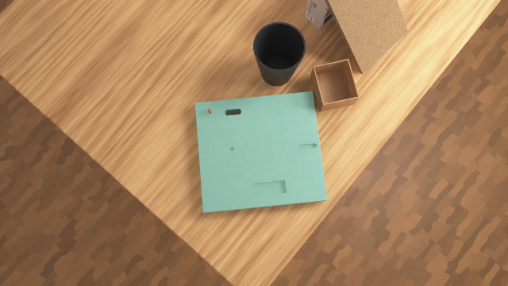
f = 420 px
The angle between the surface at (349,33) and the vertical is 45°.
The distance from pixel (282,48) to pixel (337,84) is 0.120m.
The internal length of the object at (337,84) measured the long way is 0.067m.
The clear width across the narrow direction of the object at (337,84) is 0.059m.
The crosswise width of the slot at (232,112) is 0.010m.
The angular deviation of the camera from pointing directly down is 11°.
